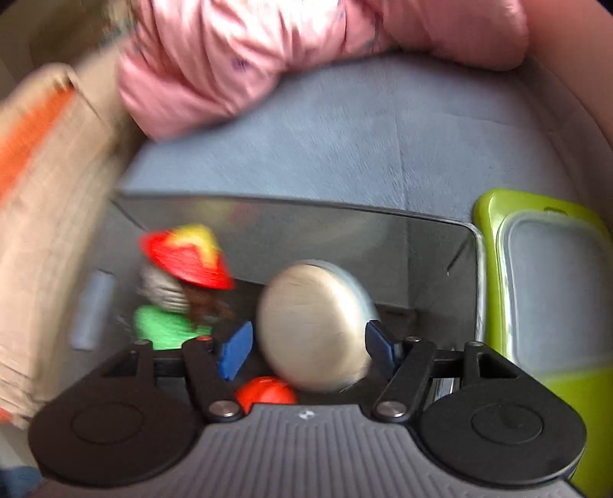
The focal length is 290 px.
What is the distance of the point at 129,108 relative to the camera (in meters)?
0.404

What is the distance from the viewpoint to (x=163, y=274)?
0.639 ft

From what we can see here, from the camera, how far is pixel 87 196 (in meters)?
0.591

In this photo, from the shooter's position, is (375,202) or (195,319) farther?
(375,202)

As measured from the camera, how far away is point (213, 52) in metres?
0.287

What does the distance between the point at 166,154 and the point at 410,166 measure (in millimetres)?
390

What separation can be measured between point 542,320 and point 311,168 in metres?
0.304

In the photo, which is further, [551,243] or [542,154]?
[542,154]

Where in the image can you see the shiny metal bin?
(290, 207)

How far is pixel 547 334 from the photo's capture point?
0.182 metres

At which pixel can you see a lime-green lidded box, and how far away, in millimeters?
(548, 290), 198 millimeters

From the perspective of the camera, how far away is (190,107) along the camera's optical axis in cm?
37.9

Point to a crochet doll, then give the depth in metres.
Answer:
(179, 290), 0.195 metres

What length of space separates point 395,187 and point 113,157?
812 millimetres

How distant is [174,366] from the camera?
0.243 ft

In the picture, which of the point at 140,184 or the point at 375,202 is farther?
the point at 140,184

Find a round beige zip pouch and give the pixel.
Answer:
(314,326)

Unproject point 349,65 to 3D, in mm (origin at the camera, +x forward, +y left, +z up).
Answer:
(440, -75, 370)

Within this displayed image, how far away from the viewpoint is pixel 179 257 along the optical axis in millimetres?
194

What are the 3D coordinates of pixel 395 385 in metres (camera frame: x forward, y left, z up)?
(0.066, -0.022, -0.032)

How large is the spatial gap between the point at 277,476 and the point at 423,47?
629 mm
